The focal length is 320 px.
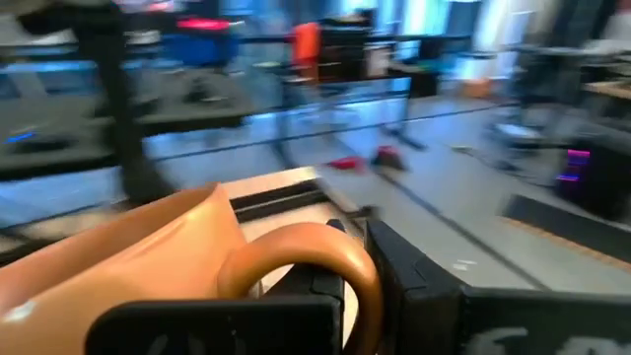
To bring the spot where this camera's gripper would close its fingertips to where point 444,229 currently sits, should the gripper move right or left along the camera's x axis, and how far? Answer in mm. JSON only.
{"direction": "right", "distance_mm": 833}

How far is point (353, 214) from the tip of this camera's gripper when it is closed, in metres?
0.62

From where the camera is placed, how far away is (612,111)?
9.133 ft

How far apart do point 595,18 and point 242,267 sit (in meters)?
4.51

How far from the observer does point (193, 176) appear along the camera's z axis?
2637 mm

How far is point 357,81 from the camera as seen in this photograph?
8.471ft

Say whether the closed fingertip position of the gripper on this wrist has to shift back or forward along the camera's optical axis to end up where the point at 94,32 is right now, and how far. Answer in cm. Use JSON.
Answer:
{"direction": "forward", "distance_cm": 32.3}

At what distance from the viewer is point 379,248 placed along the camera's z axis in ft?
0.26

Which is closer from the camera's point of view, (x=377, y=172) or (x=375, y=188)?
(x=375, y=188)

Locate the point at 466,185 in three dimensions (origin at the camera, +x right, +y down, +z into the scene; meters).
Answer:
(1.260, 0.067, 2.774)

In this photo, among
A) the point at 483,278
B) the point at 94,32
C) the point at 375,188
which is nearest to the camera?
the point at 94,32

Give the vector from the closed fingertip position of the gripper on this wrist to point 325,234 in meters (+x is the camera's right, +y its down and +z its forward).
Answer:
(-0.010, -0.005, -0.033)

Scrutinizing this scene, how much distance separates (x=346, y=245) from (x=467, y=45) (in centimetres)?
505.9

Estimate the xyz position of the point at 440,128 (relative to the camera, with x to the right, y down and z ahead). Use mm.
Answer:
(1480, -617, 3991)

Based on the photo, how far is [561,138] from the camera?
3470mm

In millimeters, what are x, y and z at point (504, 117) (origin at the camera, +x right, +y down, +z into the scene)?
(2422, -800, 4225)

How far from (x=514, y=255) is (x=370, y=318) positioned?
90.78 inches

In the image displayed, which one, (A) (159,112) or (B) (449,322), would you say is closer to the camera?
(B) (449,322)

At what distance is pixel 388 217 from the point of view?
2.29 m

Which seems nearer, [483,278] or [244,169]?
[483,278]

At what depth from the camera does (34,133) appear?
853 mm

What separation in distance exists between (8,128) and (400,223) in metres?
2.01

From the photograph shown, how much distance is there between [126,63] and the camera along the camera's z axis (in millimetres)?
468

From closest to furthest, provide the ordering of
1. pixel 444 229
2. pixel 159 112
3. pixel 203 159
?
pixel 159 112
pixel 444 229
pixel 203 159

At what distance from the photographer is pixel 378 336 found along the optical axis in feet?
0.24

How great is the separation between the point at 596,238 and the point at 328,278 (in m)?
2.89

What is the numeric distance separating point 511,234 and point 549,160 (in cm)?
166.4
